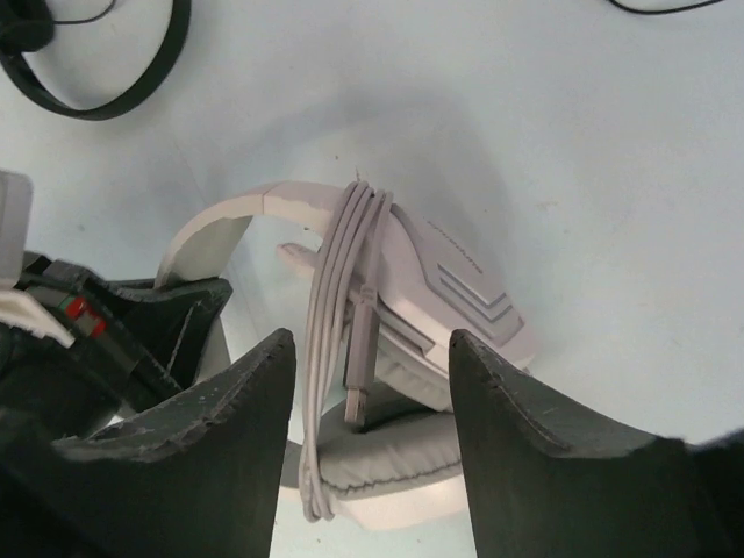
If the photo were rotated 90 degrees clockwise, would the black on-ear headphones at (14, 23) appear below or above the white headset at (377, 473)?
above

Which way do you tap the white headset at (377, 473), right or left in this view, to open the gap between it and the black on-ear headphones at (14, 23)?
right

If you scatter-plot the objects' pixel coordinates on matplotlib's default y-up axes without inverting them, which of the black on-ear headphones at (14, 23) or the white headset at (377, 473) is plotted lower?
the black on-ear headphones

Measuring in pixels up from the bottom edge of the photo, is the white headset at (377, 473) at a greater height than the black on-ear headphones at (14, 23)?
no

